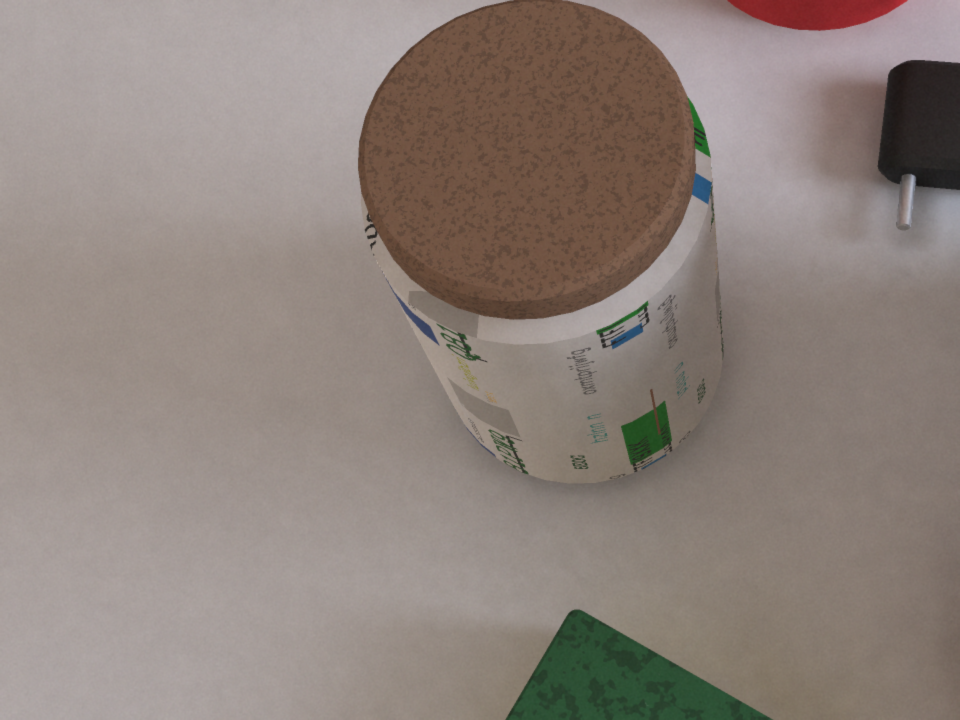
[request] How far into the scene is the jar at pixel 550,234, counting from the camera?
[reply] approximately 37.8 cm
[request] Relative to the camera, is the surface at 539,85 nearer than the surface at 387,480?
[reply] yes
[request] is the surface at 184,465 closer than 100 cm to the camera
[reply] yes
